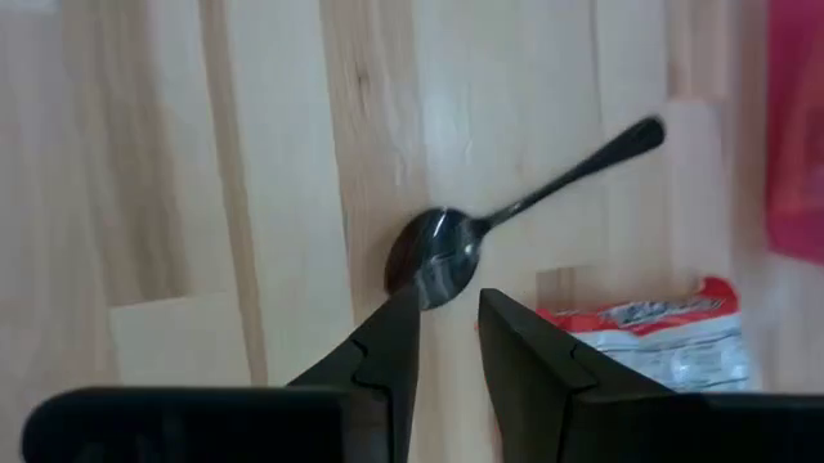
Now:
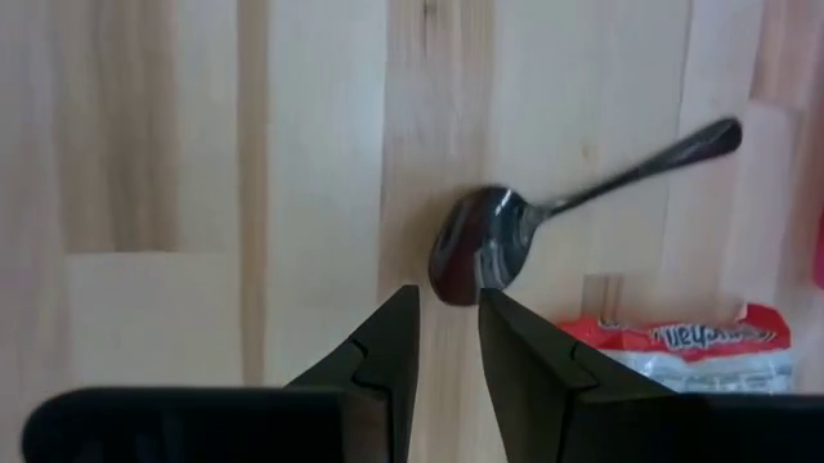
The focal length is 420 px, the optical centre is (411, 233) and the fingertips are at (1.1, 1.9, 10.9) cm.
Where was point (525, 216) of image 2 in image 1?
[467, 230]
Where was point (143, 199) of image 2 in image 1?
[159, 258]
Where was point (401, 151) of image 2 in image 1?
[355, 193]
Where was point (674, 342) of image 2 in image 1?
[623, 320]
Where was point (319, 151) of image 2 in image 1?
[290, 203]
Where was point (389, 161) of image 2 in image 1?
[347, 202]
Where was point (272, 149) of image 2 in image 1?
[252, 207]
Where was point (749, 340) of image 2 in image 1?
[698, 309]
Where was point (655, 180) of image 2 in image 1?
[590, 181]
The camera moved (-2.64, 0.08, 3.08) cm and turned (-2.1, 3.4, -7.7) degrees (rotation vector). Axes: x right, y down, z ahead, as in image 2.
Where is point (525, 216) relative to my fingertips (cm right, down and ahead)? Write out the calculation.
Match in image 1: (467, 230)
Lens distortion: small
Corrected for the turn = (467, 230) rotated by (2.1, -3.4, 7.7) degrees = (443, 221)
Shift in x = 443 − 525 = -82 px
Pixels from centre = 443 − 411 = 32 px
Depth = (focal length × move right − pixels from centre × move ahead) ÷ shift = (420 × (-2.64) − 32 × 3.08) ÷ (-82) = (-1108.8 − 98.56) ÷ (-82) = -1207.36 ÷ (-82) = 14.7 cm
Right of the camera = (x − centre x) × depth ÷ focal length = (525 − 411) × 14.7 ÷ 420 = 4.0 cm
Down from the camera = (y − centre y) × depth ÷ focal length = (216 − 233) × 14.7 ÷ 420 = -0.6 cm
Offset = (right, down, depth) − fingertips = (4.0, -0.6, 14.7) − (1.1, 1.9, 10.9) = (2.9, -2.5, 3.8) cm
Between the fingers? no
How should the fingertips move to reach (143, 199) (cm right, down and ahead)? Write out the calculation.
Match in image 1: (159, 258)
Lens distortion: small
Corrected for the turn = (159, 258) rotated by (2.1, -3.4, 7.7) degrees = (124, 206)
Shift in x = 124 − 143 = -19 px
Pixels from centre = 124 − 411 = -287 px
Depth = (focal length × move right − pixels from centre × move ahead) ÷ shift = (420 × (-2.64) − (-287) × 3.08) ÷ (-19) = (-1108.8 − (-883.96)) ÷ (-19) = -224.84 ÷ (-19) = 11.8 cm
Right of the camera = (x − centre x) × depth ÷ focal length = (143 − 411) × 11.8 ÷ 420 = -7.5 cm
Down from the camera = (y − centre y) × depth ÷ focal length = (199 − 233) × 11.8 ÷ 420 = -1.0 cm
Offset = (right, down, depth) − fingertips = (-7.5, -1.0, 11.8) − (1.1, 1.9, 10.9) = (-8.6, -2.9, 0.9) cm
Between the fingers? no
